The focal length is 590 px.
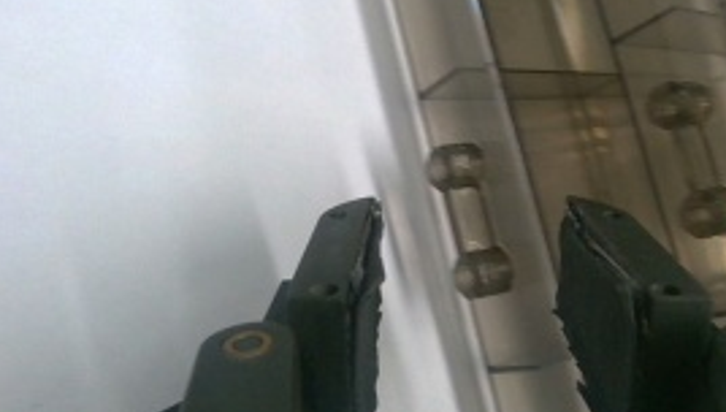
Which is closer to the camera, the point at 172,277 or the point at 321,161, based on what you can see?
the point at 172,277

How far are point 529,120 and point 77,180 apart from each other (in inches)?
4.84

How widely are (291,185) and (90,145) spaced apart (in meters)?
0.041

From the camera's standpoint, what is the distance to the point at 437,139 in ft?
0.525

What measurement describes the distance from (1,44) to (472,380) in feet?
0.406

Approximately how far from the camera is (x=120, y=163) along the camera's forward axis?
122 millimetres

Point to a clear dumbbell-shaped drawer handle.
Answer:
[470, 223]

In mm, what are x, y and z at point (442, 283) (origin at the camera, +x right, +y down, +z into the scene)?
(21, 20, 149)

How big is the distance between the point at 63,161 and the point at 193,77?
3.2 centimetres

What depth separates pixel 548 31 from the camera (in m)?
0.192

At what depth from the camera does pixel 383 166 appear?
15.0 centimetres

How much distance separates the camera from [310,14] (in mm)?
152

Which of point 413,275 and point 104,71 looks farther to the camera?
point 413,275

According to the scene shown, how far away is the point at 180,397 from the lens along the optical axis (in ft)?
0.379

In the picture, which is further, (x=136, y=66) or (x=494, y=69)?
(x=494, y=69)

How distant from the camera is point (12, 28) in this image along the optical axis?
119mm

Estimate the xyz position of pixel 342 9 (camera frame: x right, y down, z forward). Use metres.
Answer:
(-0.005, -0.052, 0.157)

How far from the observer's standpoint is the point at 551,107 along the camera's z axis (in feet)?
0.600
